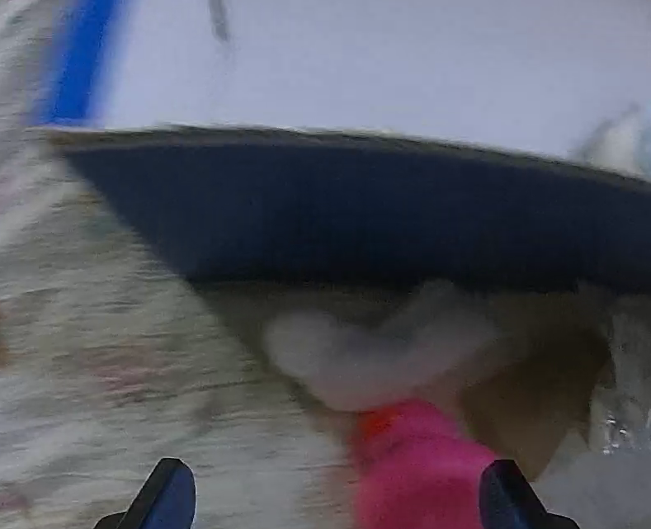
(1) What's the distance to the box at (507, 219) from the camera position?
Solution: That's 10.0 cm.
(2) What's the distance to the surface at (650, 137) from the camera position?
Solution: That's 16.9 cm.
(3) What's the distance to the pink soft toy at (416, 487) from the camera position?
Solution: That's 12.7 cm.
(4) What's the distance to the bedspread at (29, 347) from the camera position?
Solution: That's 16.4 cm.
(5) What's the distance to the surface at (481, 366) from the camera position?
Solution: That's 17.3 cm.
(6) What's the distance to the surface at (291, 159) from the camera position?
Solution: That's 7.6 cm.
